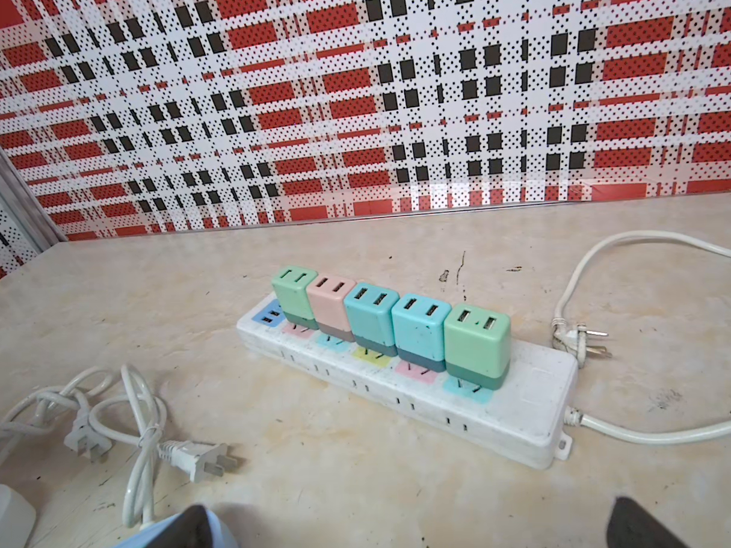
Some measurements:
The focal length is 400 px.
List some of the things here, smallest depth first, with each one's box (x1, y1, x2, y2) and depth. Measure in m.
white power strip: [237, 294, 578, 469]; 0.257 m
pink plug adapter: [306, 274, 357, 342]; 0.322 m

